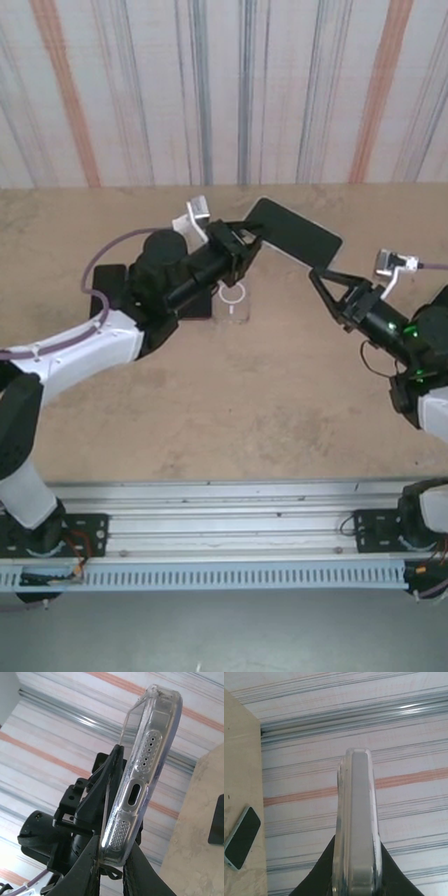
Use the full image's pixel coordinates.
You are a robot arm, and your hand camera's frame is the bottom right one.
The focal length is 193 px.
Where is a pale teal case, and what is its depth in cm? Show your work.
Position in the image: (241, 838)
Opposite edges: (228, 864), (254, 811)
Span in pixels = √((254 - 228)² + (864 - 811)²) = 59 px
Physical span ≈ 14.5 cm
Distance = focal length × physical span / span in pixels = 193 × 14.5 / 59 = 47.4 cm
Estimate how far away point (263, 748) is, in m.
0.708
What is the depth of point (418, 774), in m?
0.658
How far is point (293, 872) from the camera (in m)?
0.615
